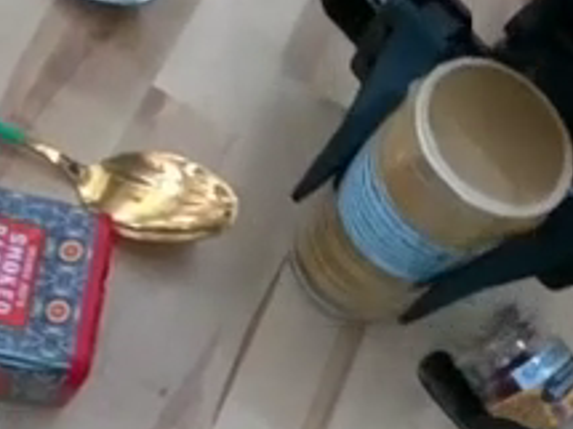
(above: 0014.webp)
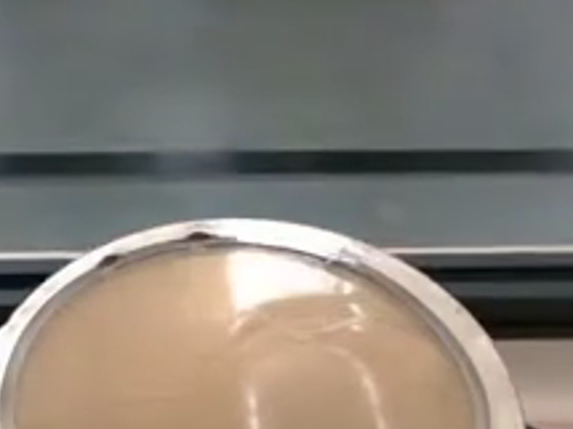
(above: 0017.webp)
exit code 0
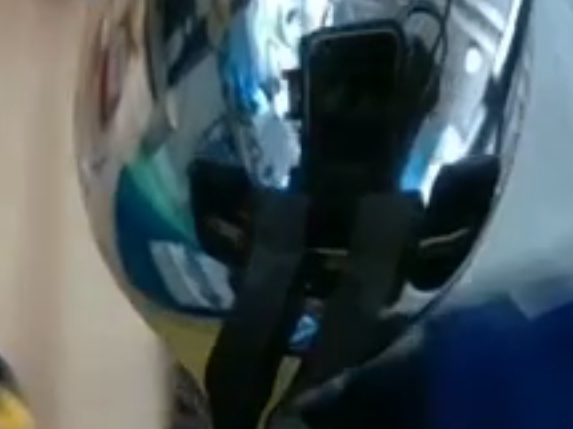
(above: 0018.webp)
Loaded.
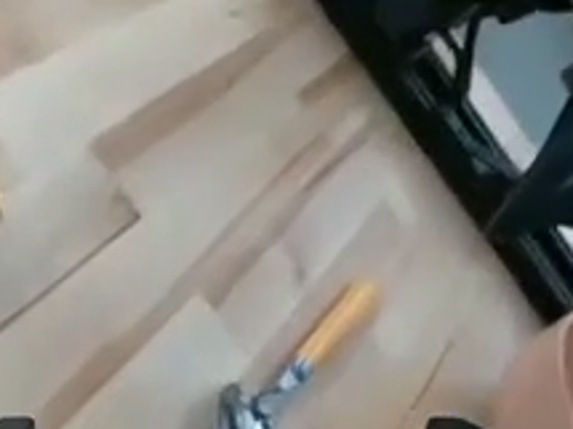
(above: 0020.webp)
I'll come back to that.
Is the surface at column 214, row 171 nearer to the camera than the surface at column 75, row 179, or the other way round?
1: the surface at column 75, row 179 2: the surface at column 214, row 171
1
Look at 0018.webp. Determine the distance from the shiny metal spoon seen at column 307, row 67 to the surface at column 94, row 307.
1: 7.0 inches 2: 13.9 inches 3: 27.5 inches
2
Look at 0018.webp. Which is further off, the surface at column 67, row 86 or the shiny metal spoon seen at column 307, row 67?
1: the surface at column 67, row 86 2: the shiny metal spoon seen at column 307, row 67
1
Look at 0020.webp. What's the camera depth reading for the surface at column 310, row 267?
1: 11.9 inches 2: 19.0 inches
2
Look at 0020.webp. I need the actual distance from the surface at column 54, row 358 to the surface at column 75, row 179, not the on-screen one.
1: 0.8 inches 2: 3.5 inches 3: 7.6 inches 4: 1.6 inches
2
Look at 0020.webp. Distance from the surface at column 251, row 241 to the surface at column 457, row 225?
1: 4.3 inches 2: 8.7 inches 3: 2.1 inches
2
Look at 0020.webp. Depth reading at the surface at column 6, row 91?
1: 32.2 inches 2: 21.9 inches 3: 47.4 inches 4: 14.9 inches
4
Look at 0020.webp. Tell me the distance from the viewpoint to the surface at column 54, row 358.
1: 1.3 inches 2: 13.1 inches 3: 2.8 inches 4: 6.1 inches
2
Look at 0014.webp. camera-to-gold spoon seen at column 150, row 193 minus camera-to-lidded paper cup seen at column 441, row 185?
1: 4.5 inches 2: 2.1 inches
2
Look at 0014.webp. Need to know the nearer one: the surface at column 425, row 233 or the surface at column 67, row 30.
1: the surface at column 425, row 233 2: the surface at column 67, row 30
1
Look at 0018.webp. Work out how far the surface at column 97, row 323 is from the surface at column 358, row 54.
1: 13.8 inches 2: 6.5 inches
1
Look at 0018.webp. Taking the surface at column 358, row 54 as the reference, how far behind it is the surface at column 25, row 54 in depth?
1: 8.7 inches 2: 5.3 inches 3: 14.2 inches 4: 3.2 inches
3
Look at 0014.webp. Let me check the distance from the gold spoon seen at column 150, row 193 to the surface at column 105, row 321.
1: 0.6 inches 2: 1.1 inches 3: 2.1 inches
3
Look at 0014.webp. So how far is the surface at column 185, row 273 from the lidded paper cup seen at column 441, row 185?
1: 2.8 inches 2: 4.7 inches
2
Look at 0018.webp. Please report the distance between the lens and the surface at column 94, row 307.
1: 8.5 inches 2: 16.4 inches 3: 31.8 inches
2
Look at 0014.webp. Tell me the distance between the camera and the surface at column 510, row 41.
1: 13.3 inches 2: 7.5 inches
1
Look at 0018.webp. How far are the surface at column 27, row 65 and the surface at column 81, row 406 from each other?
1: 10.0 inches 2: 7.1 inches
2
